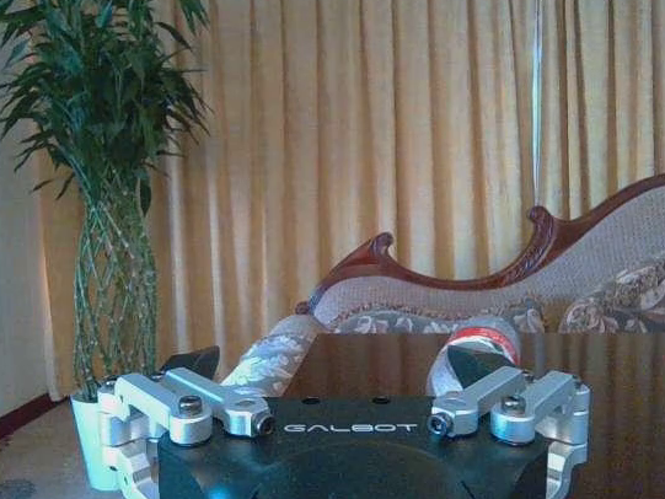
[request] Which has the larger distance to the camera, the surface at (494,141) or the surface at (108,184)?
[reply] The surface at (494,141)
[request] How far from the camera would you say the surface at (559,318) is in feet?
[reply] Approx. 5.2 ft
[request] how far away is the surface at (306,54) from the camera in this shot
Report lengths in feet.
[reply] Approx. 7.6 ft
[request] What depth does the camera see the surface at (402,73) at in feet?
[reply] Approx. 7.5 ft
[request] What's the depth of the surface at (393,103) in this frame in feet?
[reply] Approx. 7.5 ft
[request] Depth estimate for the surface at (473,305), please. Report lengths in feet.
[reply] Approx. 5.7 ft
